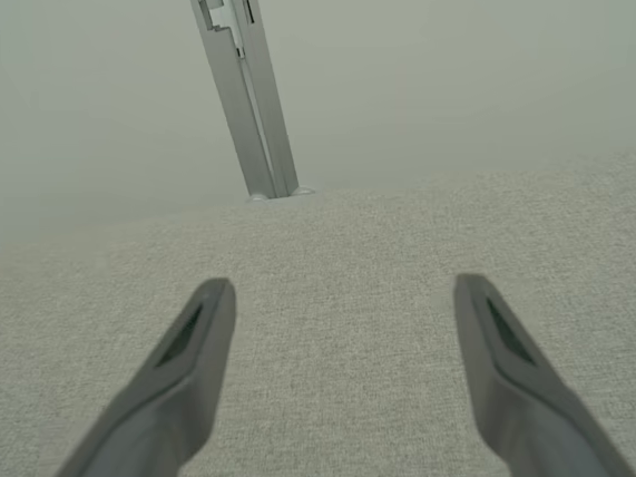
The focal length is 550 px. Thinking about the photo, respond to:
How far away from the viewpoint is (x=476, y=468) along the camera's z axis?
0.707 ft

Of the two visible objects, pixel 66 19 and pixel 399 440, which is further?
pixel 66 19

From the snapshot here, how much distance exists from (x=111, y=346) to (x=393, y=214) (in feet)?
0.691

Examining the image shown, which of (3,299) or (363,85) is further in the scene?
(363,85)

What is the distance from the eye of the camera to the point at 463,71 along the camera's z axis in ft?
2.267

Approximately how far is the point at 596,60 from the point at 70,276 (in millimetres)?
639

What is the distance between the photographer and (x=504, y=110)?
712 millimetres

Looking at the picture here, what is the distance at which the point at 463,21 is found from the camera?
662 millimetres

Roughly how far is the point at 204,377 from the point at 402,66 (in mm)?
663

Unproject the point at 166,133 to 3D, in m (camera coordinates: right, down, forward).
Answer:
(-0.208, -0.145, 0.761)

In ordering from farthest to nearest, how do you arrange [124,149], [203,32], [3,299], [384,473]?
1. [124,149]
2. [203,32]
3. [3,299]
4. [384,473]

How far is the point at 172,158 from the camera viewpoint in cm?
78.0

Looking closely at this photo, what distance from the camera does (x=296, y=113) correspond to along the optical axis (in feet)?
2.416

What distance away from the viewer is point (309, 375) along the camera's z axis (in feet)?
0.895

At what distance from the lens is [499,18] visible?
65.6 centimetres

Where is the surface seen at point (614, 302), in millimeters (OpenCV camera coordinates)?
(153, 33, 281)

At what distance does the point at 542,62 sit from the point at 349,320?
0.528 m

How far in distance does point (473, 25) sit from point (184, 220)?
435mm

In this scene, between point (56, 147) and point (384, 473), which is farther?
point (56, 147)

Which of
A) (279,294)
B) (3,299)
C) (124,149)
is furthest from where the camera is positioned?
(124,149)

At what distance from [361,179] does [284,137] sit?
122 mm

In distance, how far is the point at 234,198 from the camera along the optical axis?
0.804 metres

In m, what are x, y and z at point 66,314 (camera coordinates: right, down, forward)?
(-0.165, 0.050, 0.361)
